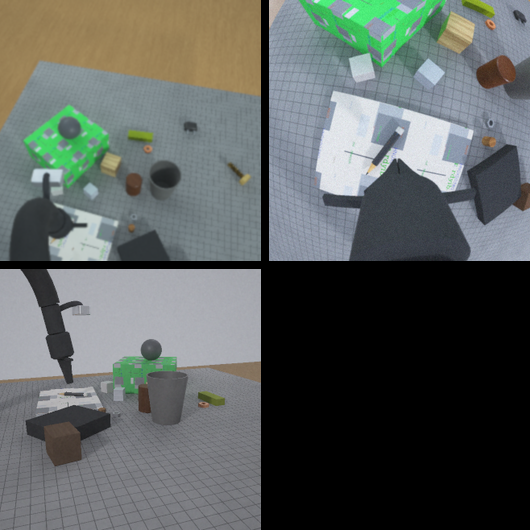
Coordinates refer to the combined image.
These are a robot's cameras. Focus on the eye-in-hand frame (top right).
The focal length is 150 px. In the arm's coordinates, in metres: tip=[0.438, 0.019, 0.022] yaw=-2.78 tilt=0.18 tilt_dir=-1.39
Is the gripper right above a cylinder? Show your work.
Cylinder: at (489, 141)
Going straight down, the gripper lands at: (394, 157)
Gap right in the image ~ 0.162 m
Gap up in the image ~ 0.019 m
Image right, in the arm's axes = (cos(yaw), sin(yaw)) = (cos(-2.78), sin(-2.78)) = (-0.935, -0.354)
Image up, in the arm's axes = (-sin(yaw), cos(yaw)) = (0.354, -0.935)
Move = gap right * image right + gap up * image up = 0.162 * (-0.935, -0.354) + 0.019 * (0.354, -0.935) = (-0.145, -0.075) m
Target = tip + move = (0.438, 0.019) + (-0.145, -0.075) = (0.293, -0.056) m
Distance to move = sqrt((-0.145)**2 + (-0.075)**2) = 0.163 m
Lined up (within 0.02 m)? 0.163 >= 0.02, so no
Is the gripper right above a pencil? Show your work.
Pencil: at (385, 149)
Going straight down, the gripper lands at: (394, 157)
Gap right in the image ~ -0.013 m
Gap up in the image ~ 0.013 m
Image right, in the arm's axes = (cos(yaw), sin(yaw)) = (cos(-2.78), sin(-2.78)) = (-0.935, -0.354)
Image up, in the arm's axes = (-sin(yaw), cos(yaw)) = (0.354, -0.935)
Move = gap right * image right + gap up * image up = -0.013 * (-0.935, -0.354) + 0.013 * (0.354, -0.935) = (0.017, -0.008) m
Target = tip + move = (0.438, 0.019) + (0.017, -0.008) = (0.455, 0.011) m
Distance to move = sqrt(0.017**2 + (-0.008)**2) = 0.019 m
Lined up (within 0.02 m)? 0.019 < 0.02, so yes
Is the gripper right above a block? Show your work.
Block: at (428, 74)
Going straight down, the gripper lands at: (394, 157)
Gap right in the image ~ 0.050 m
Gap up in the image ~ 0.118 m
Image right, in the arm's axes = (cos(yaw), sin(yaw)) = (cos(-2.78), sin(-2.78)) = (-0.935, -0.354)
Image up, in the arm's axes = (-sin(yaw), cos(yaw)) = (0.354, -0.935)
Move = gap right * image right + gap up * image up = 0.050 * (-0.935, -0.354) + 0.118 * (0.354, -0.935) = (-0.005, -0.128) m
Target = tip + move = (0.438, 0.019) + (-0.005, -0.128) = (0.433, -0.109) m
Distance to move = sqrt((-0.005)**2 + (-0.128)**2) = 0.128 m
Lined up (within 0.02 m)? 0.128 >= 0.02, so no
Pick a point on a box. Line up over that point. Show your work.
Box: at (496, 183)
Going straight down, the gripper lands at: (394, 157)
Gap right in the image ~ 0.185 m
Gap up in the image ~ -0.057 m
Image right, in the arm's axes = (cos(yaw), sin(yaw)) = (cos(-2.78), sin(-2.78)) = (-0.935, -0.354)
Image up, in the arm's axes = (-sin(yaw), cos(yaw)) = (0.354, -0.935)
Move = gap right * image right + gap up * image up = 0.185 * (-0.935, -0.354) + (-0.057) * (0.354, -0.935) = (-0.193, -0.012) m
Target = tip + move = (0.438, 0.019) + (-0.193, -0.012) = (0.245, 0.007) m
Distance to move = sqrt((-0.193)**2 + (-0.012)**2) = 0.193 m
Lined up before moving (within 0.02 m)? 0.193 >= 0.02, so no
